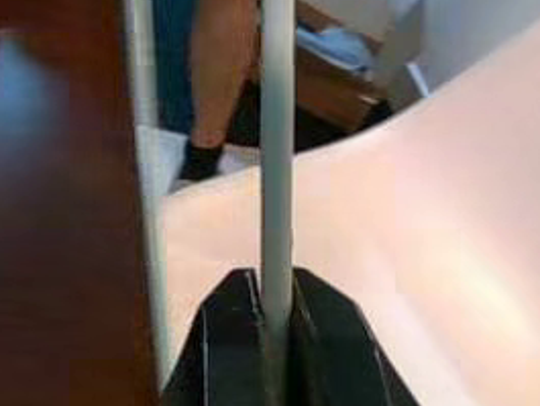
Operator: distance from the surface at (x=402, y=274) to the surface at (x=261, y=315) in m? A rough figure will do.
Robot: Roughly 0.76 metres.
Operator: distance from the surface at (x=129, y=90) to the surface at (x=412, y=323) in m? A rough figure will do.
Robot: Roughly 0.56 metres.
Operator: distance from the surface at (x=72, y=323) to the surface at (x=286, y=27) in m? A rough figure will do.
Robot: Roughly 0.15 metres.
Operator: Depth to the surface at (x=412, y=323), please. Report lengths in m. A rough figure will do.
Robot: The camera is 0.82 metres from the surface at (x=412, y=323).
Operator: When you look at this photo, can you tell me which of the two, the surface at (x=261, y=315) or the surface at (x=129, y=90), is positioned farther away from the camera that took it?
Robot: the surface at (x=129, y=90)
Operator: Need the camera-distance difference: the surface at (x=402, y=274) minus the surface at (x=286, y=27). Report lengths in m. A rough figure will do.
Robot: by 0.75 metres
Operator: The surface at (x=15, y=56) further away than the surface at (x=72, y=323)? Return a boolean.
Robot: True
